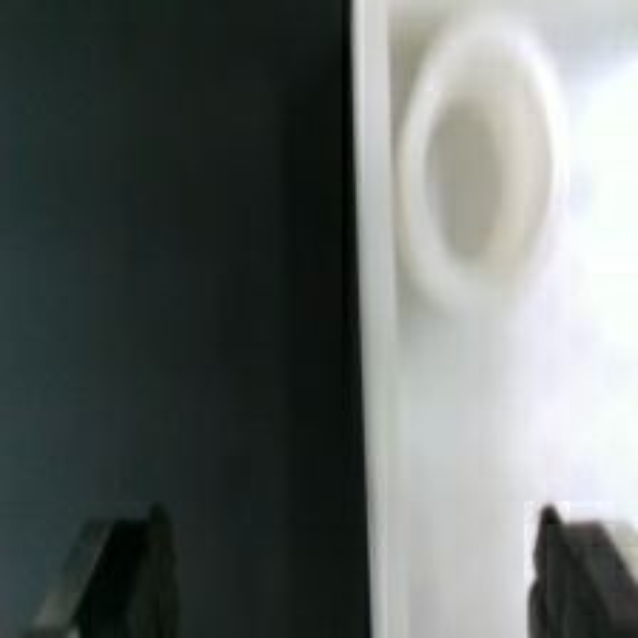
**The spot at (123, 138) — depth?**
Roughly 13.7 cm from the viewpoint.

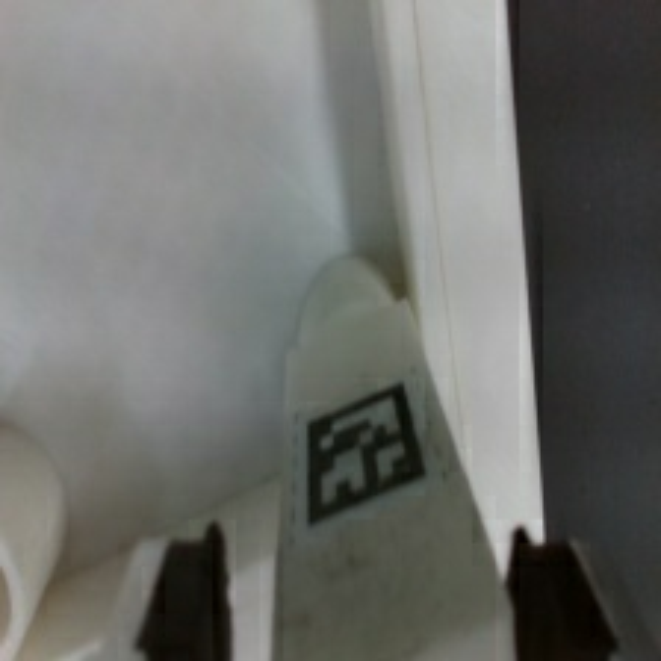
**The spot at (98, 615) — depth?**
Roughly 14.6 cm from the viewpoint.

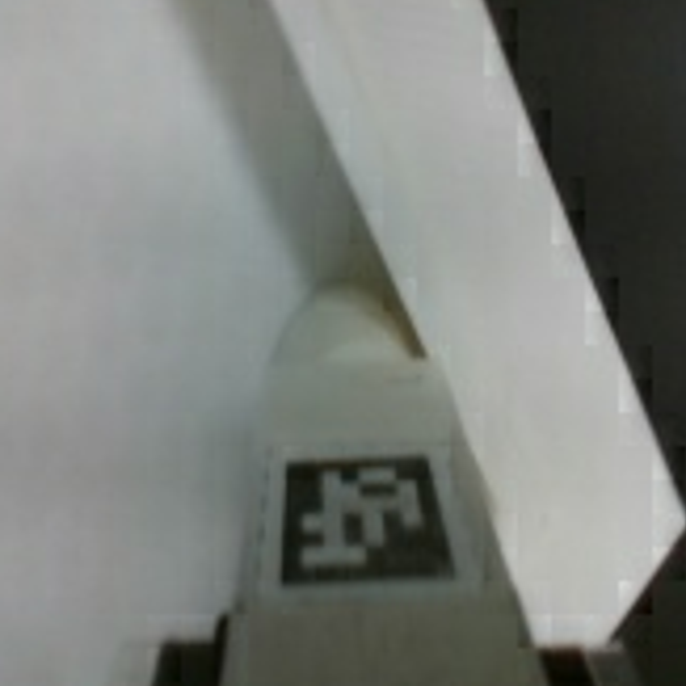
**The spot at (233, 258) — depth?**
Roughly 13.6 cm from the viewpoint.

